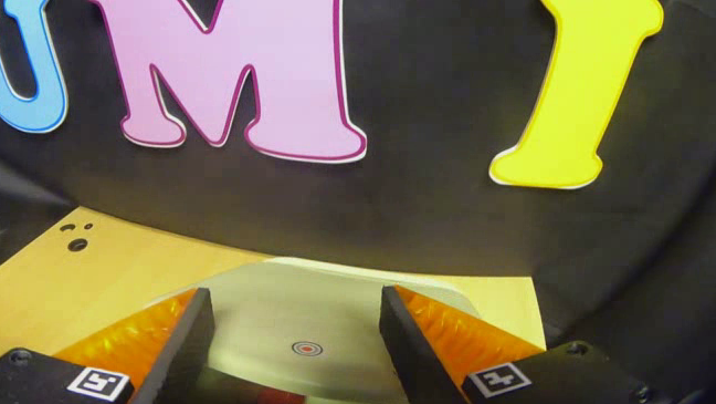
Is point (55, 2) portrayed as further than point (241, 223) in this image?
No

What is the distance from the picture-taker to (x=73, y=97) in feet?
1.112

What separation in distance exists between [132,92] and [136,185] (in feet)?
0.660

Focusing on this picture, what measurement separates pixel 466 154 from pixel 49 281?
738 mm

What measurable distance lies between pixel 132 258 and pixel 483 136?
60.6 cm

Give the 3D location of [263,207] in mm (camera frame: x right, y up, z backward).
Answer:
(-125, -10, -462)

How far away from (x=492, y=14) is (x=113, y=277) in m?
0.696

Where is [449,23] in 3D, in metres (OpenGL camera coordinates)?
(0.085, 0.166, -0.260)

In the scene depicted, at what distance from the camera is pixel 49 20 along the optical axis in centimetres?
25.1

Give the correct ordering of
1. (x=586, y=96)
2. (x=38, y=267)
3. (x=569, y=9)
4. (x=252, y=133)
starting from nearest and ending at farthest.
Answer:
(x=569, y=9)
(x=586, y=96)
(x=252, y=133)
(x=38, y=267)

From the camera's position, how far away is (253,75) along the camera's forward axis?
30.8cm

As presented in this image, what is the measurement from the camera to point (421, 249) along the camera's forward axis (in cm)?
49.5

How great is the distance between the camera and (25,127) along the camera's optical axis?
0.368 meters

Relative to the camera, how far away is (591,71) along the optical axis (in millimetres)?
265

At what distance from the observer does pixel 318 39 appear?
0.914ft

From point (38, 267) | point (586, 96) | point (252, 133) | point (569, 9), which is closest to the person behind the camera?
point (569, 9)

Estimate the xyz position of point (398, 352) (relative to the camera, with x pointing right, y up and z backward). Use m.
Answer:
(0.018, -0.066, -0.125)

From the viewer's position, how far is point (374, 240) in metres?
0.489

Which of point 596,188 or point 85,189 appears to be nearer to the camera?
point 596,188

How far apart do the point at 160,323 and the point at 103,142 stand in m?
0.433

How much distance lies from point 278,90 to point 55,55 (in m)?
0.317

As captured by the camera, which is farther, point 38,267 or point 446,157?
point 38,267

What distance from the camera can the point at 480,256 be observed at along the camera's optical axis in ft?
1.640
